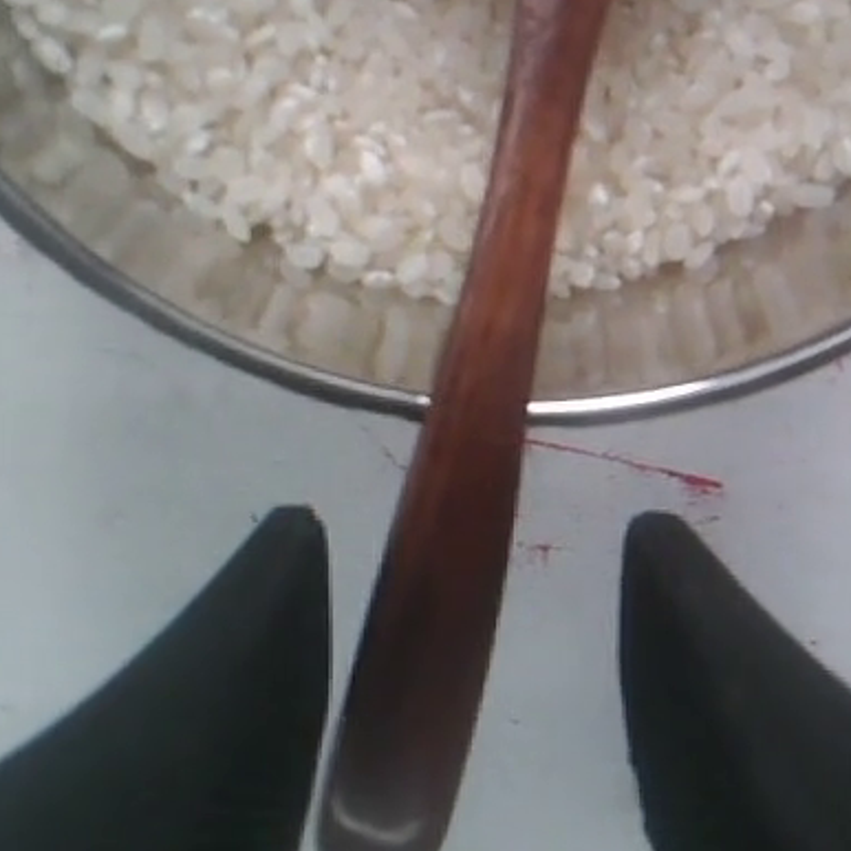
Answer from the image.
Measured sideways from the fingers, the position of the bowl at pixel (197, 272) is 3.2 cm to the left.
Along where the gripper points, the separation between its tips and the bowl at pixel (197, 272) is 2.3 cm.
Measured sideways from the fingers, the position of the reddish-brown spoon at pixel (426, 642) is 0.5 cm to the left.
